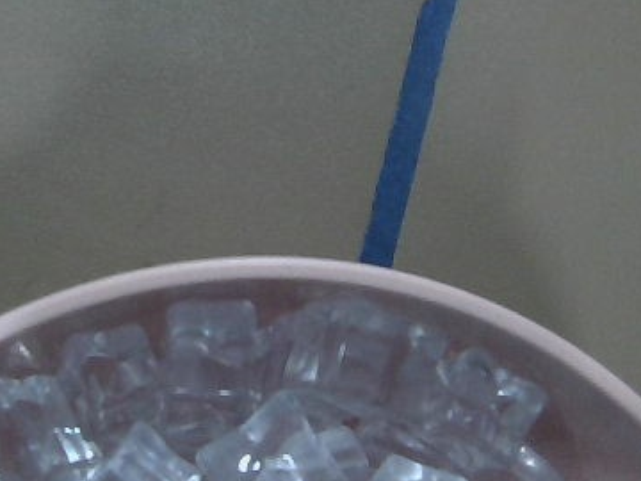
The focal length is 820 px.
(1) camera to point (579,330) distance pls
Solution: 0.258 m
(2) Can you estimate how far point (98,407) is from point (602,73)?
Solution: 0.175 m
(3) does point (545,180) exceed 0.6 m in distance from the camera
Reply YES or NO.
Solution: NO
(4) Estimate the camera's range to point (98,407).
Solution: 0.182 m
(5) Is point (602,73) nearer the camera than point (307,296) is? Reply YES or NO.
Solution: NO
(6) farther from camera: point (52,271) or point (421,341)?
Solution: Point (52,271)
